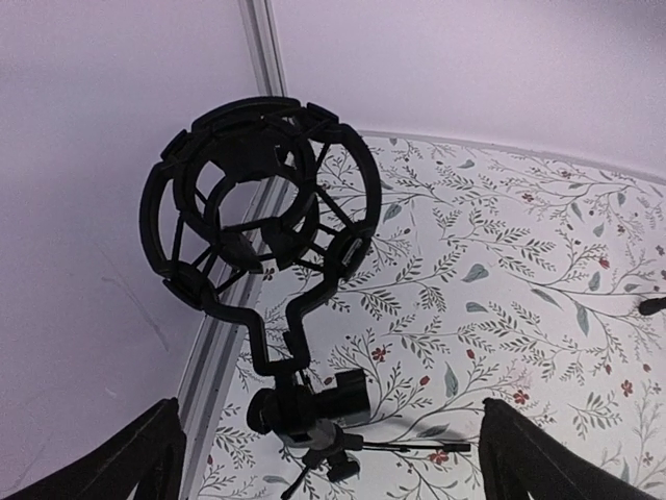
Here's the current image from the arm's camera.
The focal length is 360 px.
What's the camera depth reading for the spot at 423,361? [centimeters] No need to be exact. 30 centimeters from the camera.
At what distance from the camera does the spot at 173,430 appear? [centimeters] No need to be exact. 9 centimeters.
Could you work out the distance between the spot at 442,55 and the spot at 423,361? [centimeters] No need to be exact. Best guess: 36 centimeters.
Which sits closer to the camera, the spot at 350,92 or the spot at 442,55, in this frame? The spot at 442,55, by the look of it.
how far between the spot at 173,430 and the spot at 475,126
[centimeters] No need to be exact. Estimated: 51 centimeters.
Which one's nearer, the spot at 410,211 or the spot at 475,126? Should be the spot at 410,211.
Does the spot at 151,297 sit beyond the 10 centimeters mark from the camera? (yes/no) Yes.
